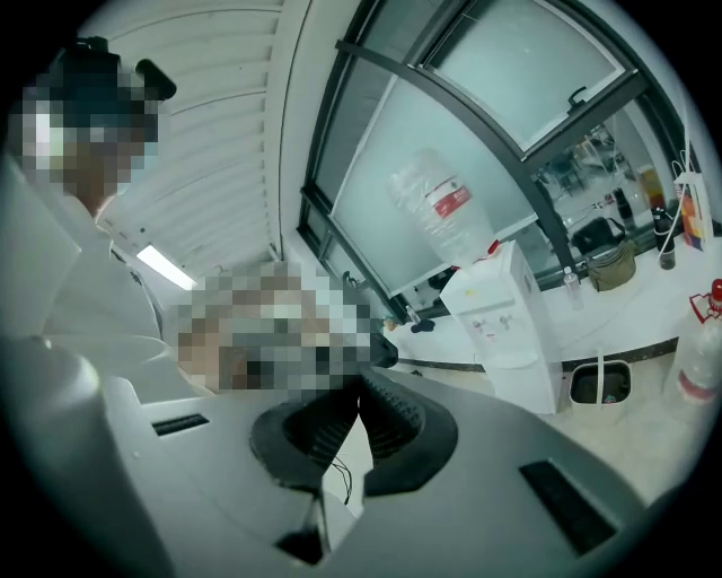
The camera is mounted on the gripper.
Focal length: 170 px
(1) At what distance from the camera does the spot at (514, 330) appear?
Solution: Depth: 480 mm.
(2) Along the camera's viewing axis, how much farther is the spot at (508, 198) than the spot at (485, 269)?
Solution: Just about 209 mm.
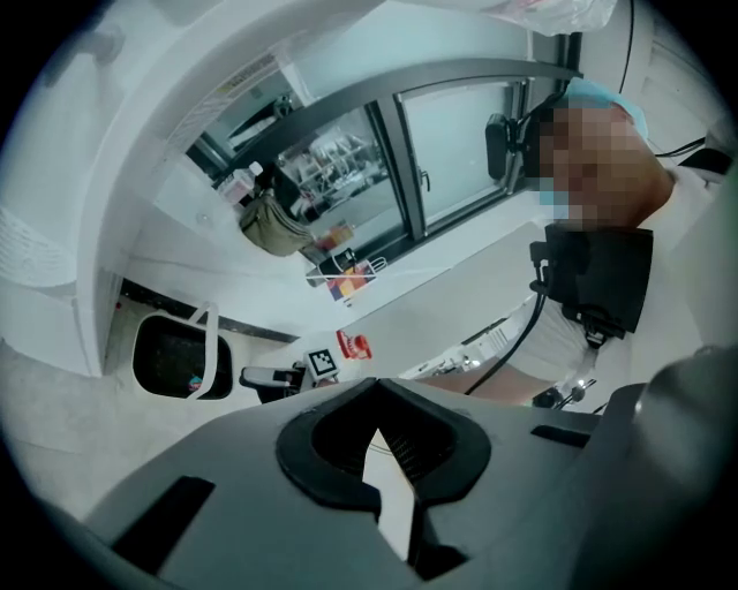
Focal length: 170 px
(3) At what distance from the camera does the spot at (248, 267) appear?
Solution: Depth: 498 mm.
